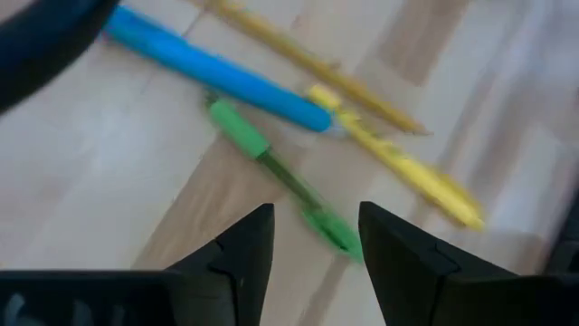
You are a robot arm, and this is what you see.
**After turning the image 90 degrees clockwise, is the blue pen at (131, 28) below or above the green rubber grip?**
Above.

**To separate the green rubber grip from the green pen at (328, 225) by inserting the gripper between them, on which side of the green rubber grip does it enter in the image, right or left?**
Right.

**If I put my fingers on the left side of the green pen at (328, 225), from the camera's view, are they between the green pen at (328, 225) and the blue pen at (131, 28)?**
Yes.

